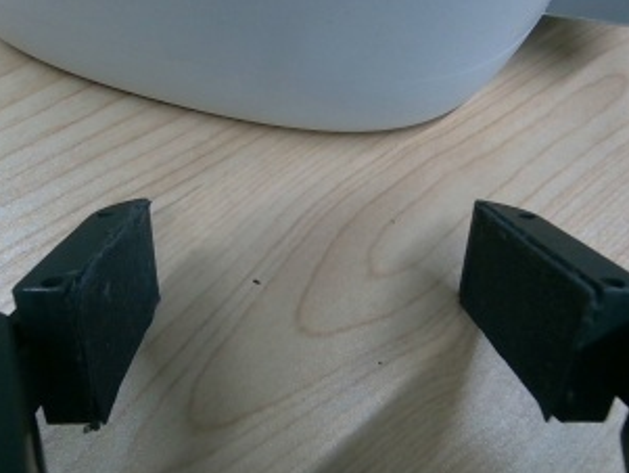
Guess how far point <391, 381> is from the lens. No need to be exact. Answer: 99 millimetres
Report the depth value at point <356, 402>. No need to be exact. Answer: 97 millimetres
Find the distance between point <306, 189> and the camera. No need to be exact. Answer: 119 millimetres
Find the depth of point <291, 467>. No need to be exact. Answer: 90 millimetres
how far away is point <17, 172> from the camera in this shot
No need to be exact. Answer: 114 millimetres
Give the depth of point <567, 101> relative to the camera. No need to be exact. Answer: 140 millimetres
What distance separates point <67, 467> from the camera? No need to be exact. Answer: 86 millimetres
